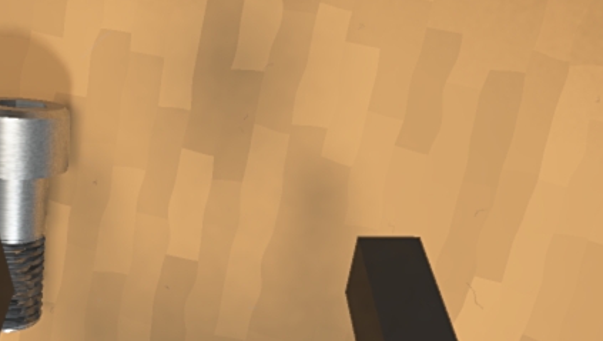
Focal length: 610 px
Operator: I'm checking: the spot at pixel [294, 76] further than 6 in from the camera?
Robot: yep
Operator: I'm checking: the bolt at [17, 186] further than 3 in from the camera?
Robot: yep
Operator: I'm checking: the spot at pixel [64, 64] further than 17 in from the camera?
Robot: nope
Operator: I'm checking: the spot at pixel [284, 191] further than 3.9 in from the camera?
Robot: yep
Operator: I'm checking: the spot at pixel [54, 22] further than 4 in from the camera?
Robot: yep
Operator: How far off is the bolt at [17, 186] from the spot at pixel [54, 22]? Answer in a sentence.
Robot: I'd say 2.2 in.
Operator: How far is the spot at pixel [294, 76] to the spot at pixel [284, 191]? Tell me briefly.
Robot: Estimated: 1.5 in.
